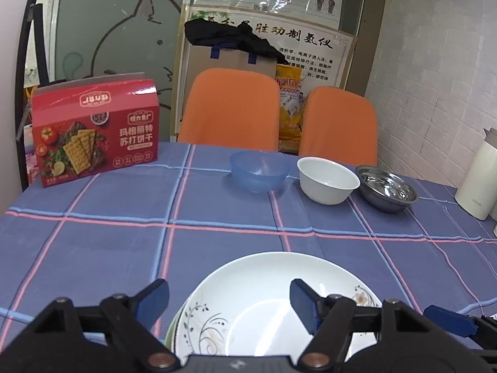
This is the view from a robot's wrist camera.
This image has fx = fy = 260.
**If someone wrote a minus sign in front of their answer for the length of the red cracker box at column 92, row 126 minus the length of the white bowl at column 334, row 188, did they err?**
yes

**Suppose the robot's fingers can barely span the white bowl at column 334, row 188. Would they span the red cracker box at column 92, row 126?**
no

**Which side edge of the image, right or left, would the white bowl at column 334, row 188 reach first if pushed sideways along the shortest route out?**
right

